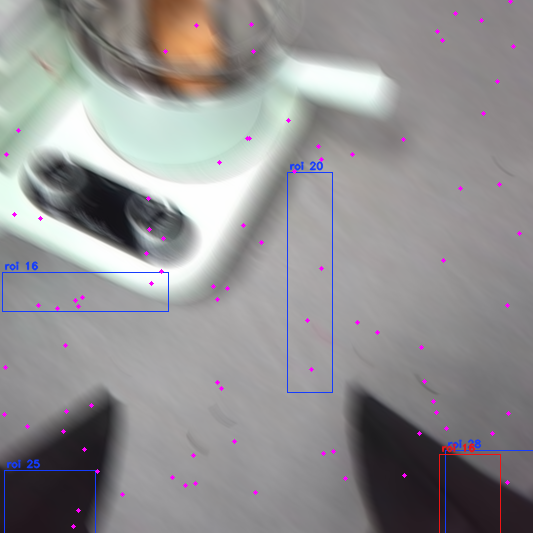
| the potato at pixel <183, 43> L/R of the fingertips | left |
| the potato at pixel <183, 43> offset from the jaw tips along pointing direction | 12.2 inches |
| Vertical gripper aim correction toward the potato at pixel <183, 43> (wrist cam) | up |
